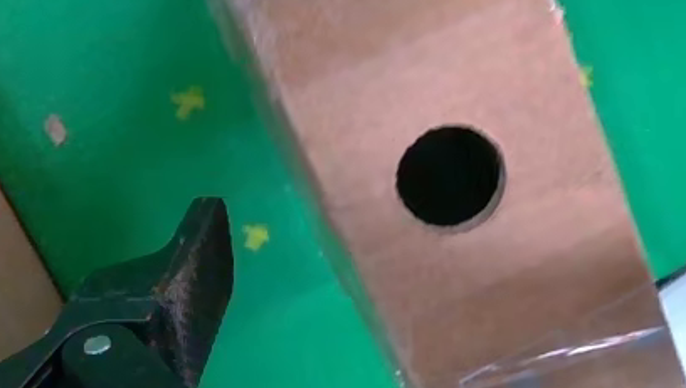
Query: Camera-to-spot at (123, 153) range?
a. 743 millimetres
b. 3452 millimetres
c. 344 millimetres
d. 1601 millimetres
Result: c. 344 millimetres
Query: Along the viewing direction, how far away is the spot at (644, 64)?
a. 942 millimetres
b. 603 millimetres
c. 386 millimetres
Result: c. 386 millimetres
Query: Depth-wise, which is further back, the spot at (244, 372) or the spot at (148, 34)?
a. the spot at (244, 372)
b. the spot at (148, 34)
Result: a. the spot at (244, 372)
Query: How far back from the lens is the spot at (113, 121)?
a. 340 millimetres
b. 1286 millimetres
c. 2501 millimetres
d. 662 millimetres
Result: a. 340 millimetres
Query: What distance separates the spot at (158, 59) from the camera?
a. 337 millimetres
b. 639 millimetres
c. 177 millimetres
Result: a. 337 millimetres
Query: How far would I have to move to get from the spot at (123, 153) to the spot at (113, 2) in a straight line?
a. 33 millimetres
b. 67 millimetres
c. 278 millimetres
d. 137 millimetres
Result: b. 67 millimetres
